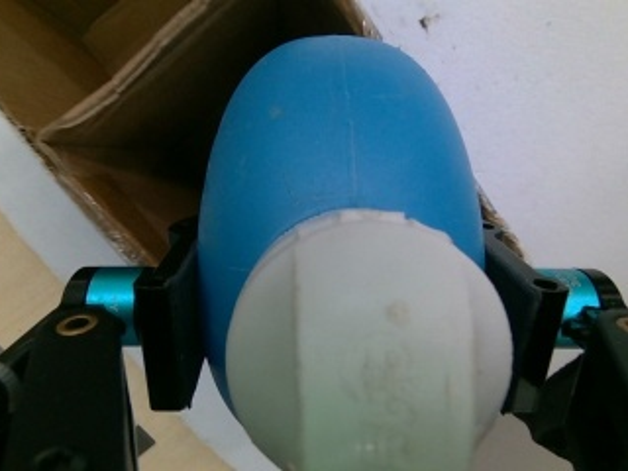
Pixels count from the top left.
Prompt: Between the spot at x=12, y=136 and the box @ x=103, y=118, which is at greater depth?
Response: spot at x=12, y=136

